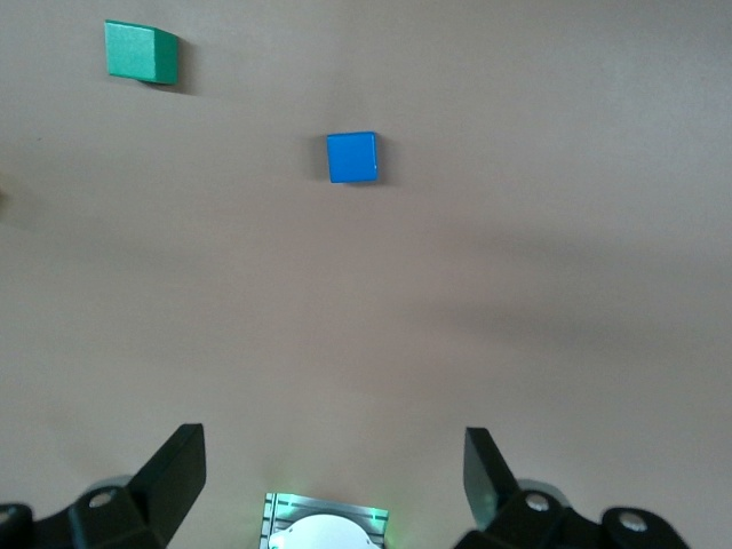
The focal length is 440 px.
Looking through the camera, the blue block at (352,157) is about 46.3 cm away.
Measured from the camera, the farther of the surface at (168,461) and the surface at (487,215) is the surface at (487,215).
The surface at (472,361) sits 59.5 cm from the camera.
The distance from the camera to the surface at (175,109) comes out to 49.3 cm.
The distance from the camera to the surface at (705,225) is 52.4 cm.
